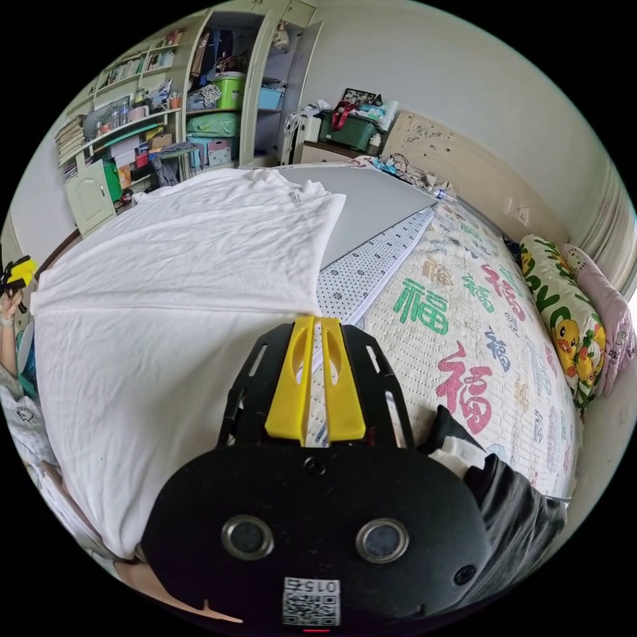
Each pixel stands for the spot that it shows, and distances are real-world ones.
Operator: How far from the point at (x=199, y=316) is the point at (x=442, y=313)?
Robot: ~39.8 cm
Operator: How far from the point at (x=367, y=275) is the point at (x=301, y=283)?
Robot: ~12.4 cm
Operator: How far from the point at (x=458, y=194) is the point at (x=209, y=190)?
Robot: ~227.8 cm
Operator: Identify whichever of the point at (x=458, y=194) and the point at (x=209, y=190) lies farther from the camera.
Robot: Probably the point at (x=458, y=194).
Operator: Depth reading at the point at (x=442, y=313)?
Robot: Around 31.4 cm.
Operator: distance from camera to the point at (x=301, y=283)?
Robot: About 25.9 cm.
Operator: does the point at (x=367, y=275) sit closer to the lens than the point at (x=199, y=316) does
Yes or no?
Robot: no
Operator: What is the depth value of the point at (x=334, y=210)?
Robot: Looks like 40.2 cm.
